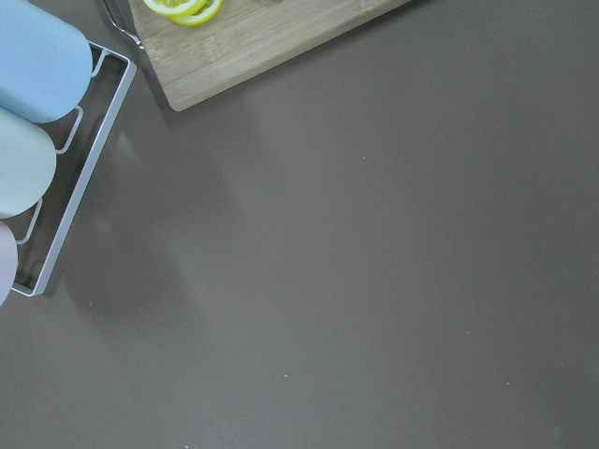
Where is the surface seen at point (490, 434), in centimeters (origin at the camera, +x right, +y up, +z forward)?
(16.2, -17.7, 36.9)

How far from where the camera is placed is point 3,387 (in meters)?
0.396

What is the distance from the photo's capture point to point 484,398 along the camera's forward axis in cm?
37.0

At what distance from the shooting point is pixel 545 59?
0.367 metres

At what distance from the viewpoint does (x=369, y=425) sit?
37.6 cm

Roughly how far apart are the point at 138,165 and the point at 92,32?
0.128 m

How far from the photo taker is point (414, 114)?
0.374 metres

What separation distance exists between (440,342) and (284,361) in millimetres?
135

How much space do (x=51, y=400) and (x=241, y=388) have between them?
175 mm

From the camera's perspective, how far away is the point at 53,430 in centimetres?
39.3

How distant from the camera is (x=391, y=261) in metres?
0.375

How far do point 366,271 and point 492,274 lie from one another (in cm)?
10.6

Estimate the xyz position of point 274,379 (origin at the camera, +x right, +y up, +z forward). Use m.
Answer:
(-0.022, -0.133, 0.381)

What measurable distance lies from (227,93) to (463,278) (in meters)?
0.260

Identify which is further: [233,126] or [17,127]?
[233,126]

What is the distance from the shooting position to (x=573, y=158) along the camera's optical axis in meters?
0.365

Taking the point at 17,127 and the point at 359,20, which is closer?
the point at 17,127

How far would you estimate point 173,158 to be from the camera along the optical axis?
38.7cm

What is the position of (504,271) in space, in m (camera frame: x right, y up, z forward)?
(0.174, -0.038, 0.369)

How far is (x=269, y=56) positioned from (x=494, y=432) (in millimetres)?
371
